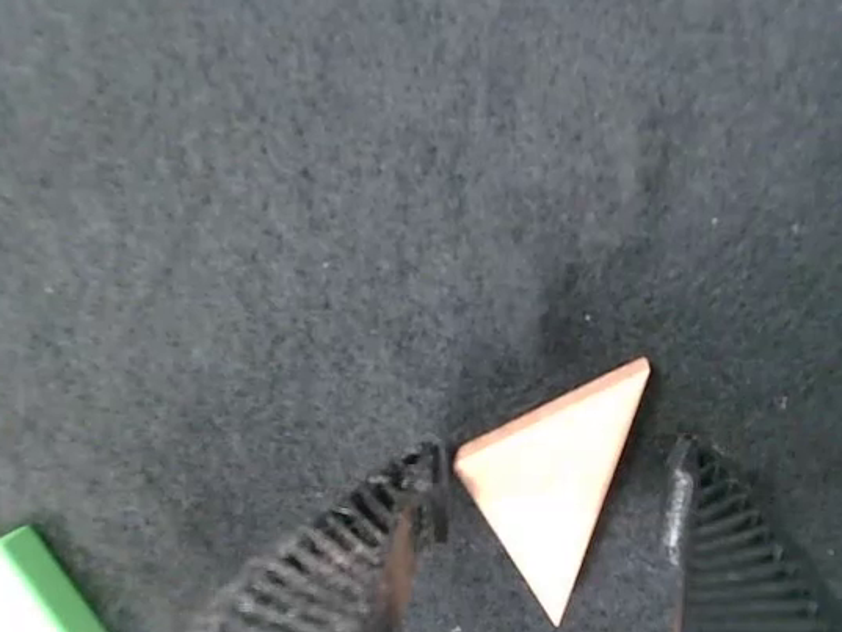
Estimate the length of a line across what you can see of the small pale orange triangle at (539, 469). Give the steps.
Physical span ~ 2.5 cm
Edges: (467, 444), (606, 494)
Span in the image = sqrt((606 - 467)**2 + (494 - 444)**2) = 148 px
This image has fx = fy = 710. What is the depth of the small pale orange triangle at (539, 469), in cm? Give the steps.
Distance from the camera = focal length * physical span / span in the image = 710 * 2.5 / 148 = 12.0 cm
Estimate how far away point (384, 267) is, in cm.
11.8
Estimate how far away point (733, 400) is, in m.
0.119
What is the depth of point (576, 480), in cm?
12.0
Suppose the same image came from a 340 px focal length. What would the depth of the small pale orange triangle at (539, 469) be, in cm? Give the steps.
Distance from the camera = focal length * physical span / span in the image = 340 * 2.5 / 148 = 5.7 cm
